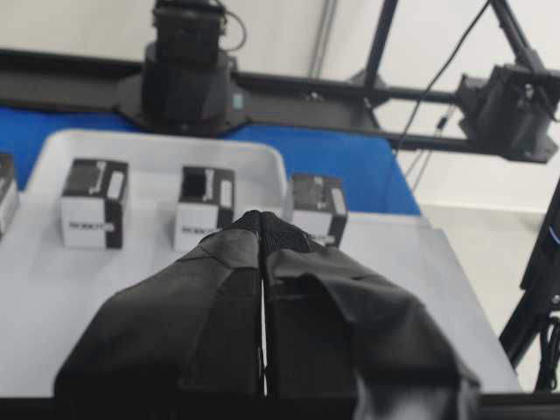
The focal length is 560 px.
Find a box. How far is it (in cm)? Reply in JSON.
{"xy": [96, 185], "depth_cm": 45.1}
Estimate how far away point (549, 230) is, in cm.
44.7
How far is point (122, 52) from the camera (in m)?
1.64
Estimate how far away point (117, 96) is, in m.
0.80
